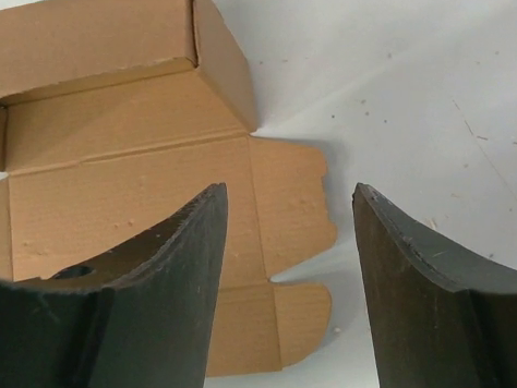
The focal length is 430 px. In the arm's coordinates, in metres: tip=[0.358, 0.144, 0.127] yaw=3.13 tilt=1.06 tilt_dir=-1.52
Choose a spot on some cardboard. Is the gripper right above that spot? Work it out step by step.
Cardboard: pixel (109, 98)
Going straight down, the gripper lands at: (312, 203)
Offset right in the image ≈ -0.136 m
Offset up in the image ≈ 0.071 m
Image right, in the arm's axes = (cos(yaw), sin(yaw)) = (cos(3.13), sin(3.13)) = (-1.000, 0.012)
Image up, in the arm's axes = (-sin(yaw), cos(yaw)) = (-0.012, -1.000)
Move = offset right * image right + offset up * image up = -0.136 * (-1.000, 0.012) + 0.071 * (-0.012, -1.000) = (0.135, -0.073) m
Target = tip + move = (0.358, 0.144) + (0.135, -0.073) = (0.493, 0.071) m
Distance to move = sqrt(0.135^2 + (-0.073)^2) = 0.153 m
Lined up (within 0.02 m)? 0.153 >= 0.02, so no
